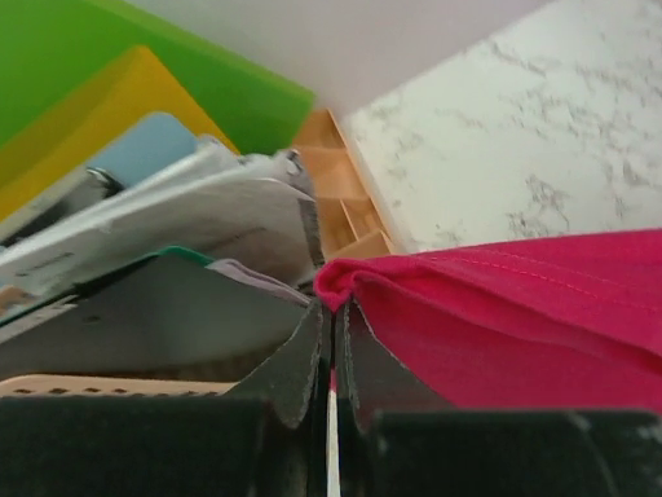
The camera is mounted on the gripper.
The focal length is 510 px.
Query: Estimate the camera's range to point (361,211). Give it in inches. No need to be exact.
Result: 23 in
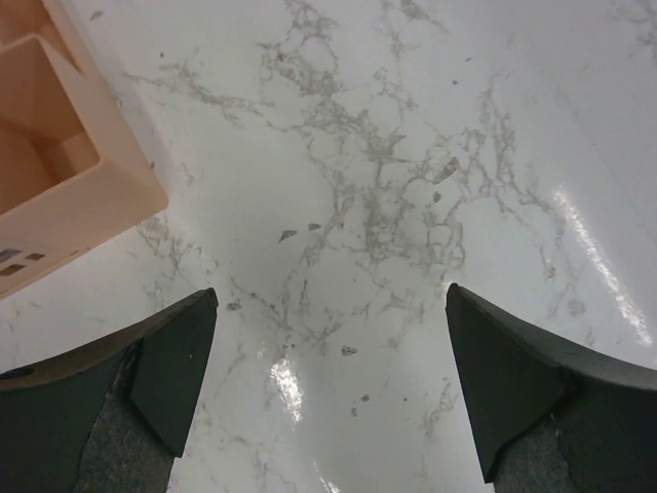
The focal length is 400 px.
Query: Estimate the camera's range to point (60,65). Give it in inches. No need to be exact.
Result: 8 in
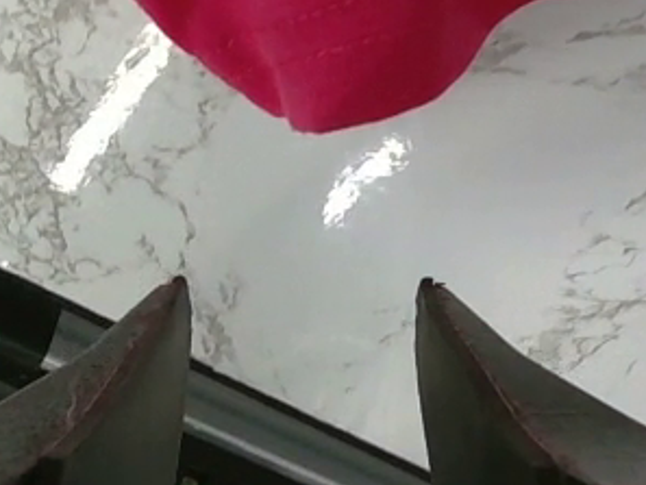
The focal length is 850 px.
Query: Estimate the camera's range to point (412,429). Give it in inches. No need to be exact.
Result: 12 in
